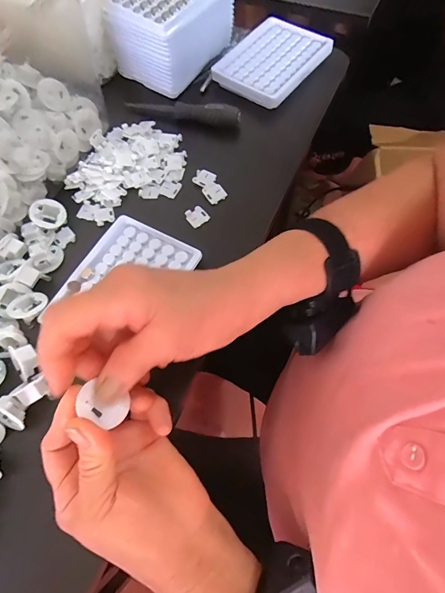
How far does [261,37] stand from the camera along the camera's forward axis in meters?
0.427

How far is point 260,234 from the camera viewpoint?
1.588ft

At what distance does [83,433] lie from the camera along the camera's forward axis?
0.631 feet

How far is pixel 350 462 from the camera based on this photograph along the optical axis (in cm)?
19.9

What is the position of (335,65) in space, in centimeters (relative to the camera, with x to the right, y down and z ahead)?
(14.3, -29.2, 41.6)

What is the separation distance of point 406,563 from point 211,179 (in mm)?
341

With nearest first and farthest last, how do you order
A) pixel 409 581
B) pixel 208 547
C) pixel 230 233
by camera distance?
1. pixel 409 581
2. pixel 208 547
3. pixel 230 233

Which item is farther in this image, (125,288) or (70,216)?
(70,216)

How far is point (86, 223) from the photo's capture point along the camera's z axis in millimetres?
347

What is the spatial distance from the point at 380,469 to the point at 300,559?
0.257 ft

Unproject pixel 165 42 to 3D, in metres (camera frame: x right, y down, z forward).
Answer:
(-0.062, -0.274, 0.356)

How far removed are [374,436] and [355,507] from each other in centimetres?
4.0

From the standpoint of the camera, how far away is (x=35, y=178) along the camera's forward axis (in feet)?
1.094

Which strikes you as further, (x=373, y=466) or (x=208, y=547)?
(x=208, y=547)

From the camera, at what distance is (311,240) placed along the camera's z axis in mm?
240

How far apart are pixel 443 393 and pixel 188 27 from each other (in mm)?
428

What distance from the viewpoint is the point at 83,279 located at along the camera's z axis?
30.7 centimetres

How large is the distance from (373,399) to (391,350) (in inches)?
1.25

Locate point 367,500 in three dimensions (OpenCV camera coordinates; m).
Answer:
(0.080, 0.113, 0.182)

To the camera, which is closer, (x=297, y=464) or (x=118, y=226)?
(x=297, y=464)

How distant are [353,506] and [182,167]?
342mm

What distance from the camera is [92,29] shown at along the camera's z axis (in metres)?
0.379

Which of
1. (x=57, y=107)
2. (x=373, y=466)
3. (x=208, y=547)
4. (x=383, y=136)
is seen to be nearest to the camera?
(x=373, y=466)
